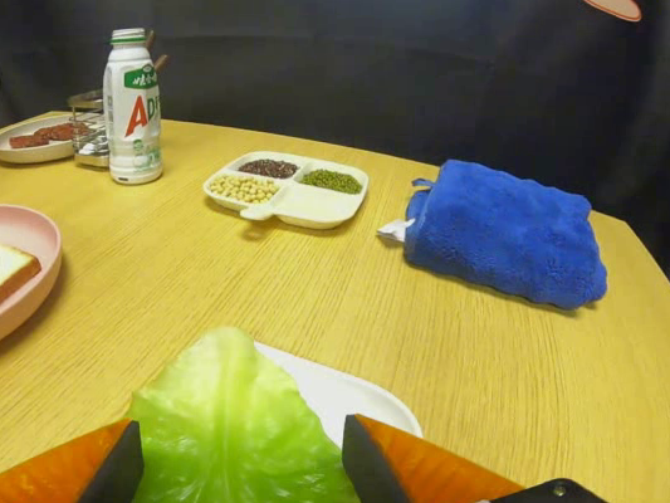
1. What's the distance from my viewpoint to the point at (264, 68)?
627 mm
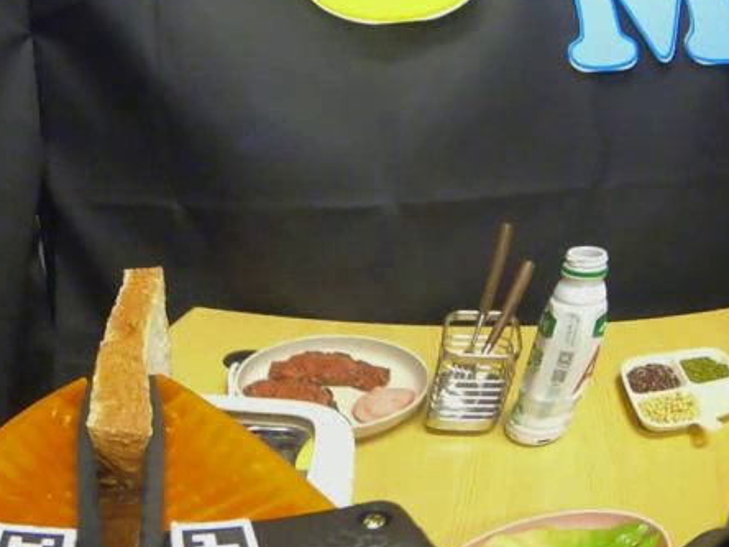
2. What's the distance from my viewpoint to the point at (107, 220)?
740 mm
